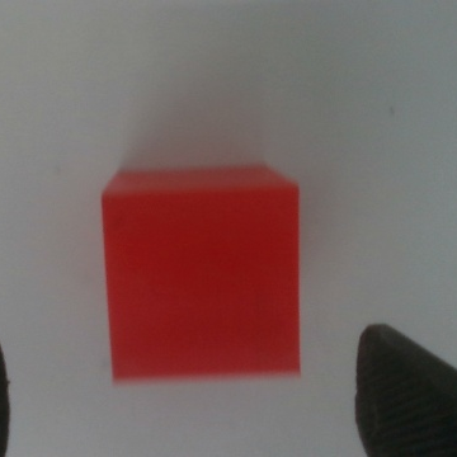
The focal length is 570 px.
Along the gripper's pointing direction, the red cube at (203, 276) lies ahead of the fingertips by 2.8 centimeters.
